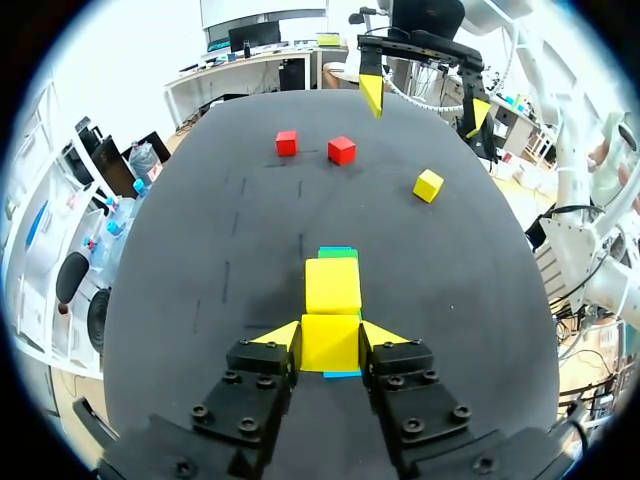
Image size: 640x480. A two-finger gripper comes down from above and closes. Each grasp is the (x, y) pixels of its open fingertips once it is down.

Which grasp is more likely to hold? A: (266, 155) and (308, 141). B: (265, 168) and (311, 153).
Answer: A

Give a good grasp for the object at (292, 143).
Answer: [[272, 149], [303, 147]]

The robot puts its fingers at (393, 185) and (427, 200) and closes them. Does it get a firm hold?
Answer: No

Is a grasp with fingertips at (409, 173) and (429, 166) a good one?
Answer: No

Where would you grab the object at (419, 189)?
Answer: [[411, 180], [440, 200]]

